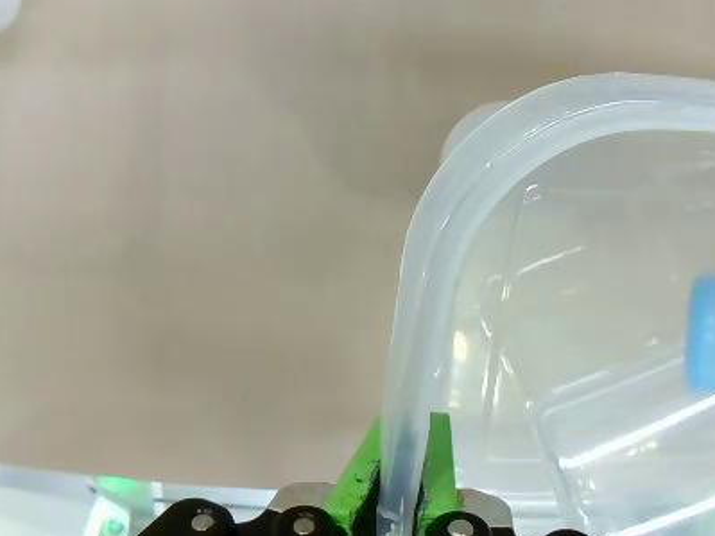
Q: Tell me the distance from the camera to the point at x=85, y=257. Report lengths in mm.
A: 356 mm.
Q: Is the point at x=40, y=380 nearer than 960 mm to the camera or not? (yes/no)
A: Yes.
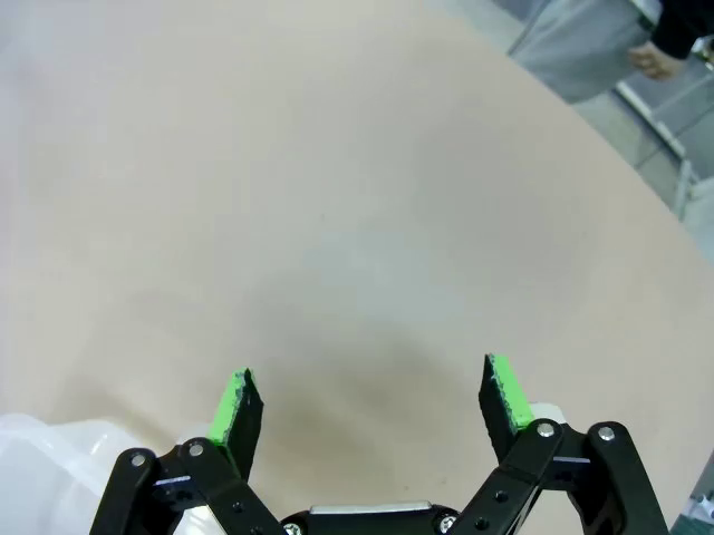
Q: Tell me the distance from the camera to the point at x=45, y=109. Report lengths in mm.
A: 230 mm.
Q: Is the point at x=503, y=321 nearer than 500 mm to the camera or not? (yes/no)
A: Yes.
